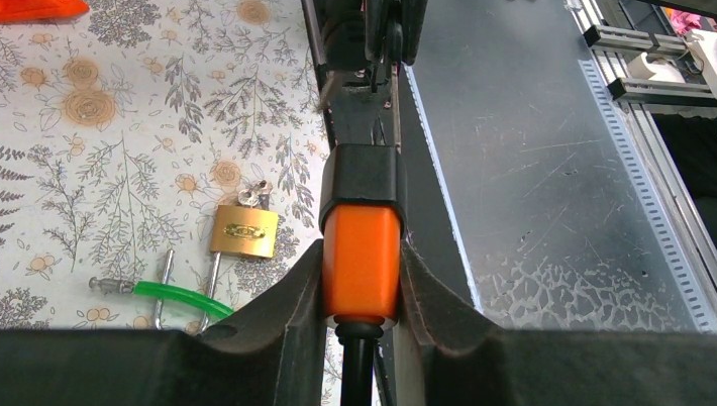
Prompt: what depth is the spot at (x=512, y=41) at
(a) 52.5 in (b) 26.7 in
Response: (b)

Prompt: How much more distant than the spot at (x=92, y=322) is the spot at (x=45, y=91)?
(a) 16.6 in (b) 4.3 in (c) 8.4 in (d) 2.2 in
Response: (d)

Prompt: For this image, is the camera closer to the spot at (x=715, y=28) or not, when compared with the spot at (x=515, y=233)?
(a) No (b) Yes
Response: (a)

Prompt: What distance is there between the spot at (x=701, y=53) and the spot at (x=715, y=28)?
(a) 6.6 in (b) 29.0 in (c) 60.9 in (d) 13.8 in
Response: (d)

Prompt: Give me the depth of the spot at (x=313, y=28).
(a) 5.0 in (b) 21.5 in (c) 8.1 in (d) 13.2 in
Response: (b)

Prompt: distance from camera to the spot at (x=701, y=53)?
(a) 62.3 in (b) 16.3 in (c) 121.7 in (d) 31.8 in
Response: (d)

